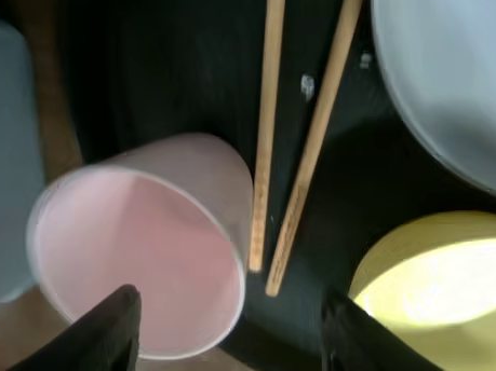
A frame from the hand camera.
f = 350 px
**Question:** Which side edge of the image, right or left, would the small pink-white cup at (145, 253) reach first if pushed sideways along the shortest route out?
**Answer:** left

**Question:** To grab the white plate at (490, 81), should the gripper move toward the left or right side of the image?
**Answer:** right

